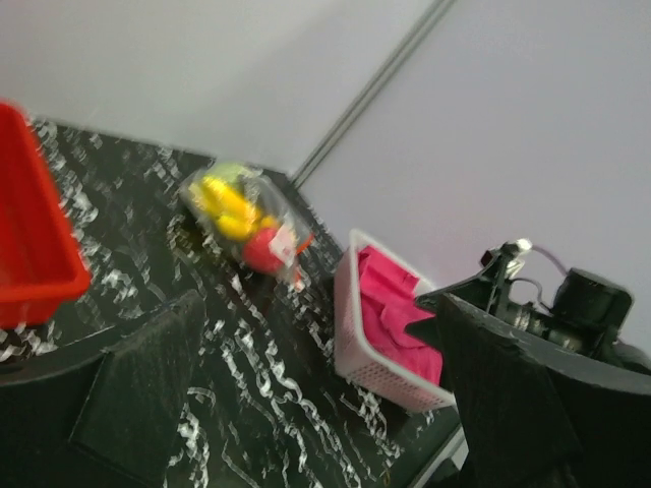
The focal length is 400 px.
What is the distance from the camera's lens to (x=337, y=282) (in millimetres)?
810

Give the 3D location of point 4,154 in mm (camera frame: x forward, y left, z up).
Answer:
(475, 391, 114)

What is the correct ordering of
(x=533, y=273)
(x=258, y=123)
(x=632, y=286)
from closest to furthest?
(x=632, y=286) < (x=533, y=273) < (x=258, y=123)

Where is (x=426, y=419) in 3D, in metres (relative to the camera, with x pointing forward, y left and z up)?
(0.729, -0.184, -0.317)

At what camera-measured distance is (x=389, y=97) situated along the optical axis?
3.145ft

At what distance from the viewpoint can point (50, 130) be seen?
609mm

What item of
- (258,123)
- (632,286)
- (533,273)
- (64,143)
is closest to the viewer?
(64,143)

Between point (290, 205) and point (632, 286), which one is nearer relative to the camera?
point (632, 286)

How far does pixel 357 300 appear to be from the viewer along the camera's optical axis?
25.41 inches

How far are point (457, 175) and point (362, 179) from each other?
23.9 cm

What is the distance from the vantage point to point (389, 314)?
2.308ft

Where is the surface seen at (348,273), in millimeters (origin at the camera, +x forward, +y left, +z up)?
(732, -39, -48)

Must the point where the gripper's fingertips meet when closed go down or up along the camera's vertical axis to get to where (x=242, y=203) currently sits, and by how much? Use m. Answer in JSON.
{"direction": "up", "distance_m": 0.093}

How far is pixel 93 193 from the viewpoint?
57.9 cm

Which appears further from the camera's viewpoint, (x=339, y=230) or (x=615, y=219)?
(x=339, y=230)

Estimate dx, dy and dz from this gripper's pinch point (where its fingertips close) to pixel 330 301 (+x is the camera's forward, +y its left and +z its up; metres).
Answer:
(0.641, -0.008, -0.087)

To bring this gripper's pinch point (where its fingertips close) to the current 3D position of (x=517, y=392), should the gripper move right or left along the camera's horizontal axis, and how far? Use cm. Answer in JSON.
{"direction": "right", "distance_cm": 4.4}

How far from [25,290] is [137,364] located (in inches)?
13.05

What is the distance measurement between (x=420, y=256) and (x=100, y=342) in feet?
2.901

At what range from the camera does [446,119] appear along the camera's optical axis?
34.71 inches

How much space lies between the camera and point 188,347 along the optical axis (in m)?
0.130

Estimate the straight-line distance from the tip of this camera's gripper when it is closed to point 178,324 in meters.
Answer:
0.052

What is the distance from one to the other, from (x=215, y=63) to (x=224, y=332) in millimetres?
475

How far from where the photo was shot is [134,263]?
54.3cm

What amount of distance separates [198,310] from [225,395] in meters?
0.395

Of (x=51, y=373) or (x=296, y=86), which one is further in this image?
(x=296, y=86)

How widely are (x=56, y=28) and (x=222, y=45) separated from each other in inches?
9.64
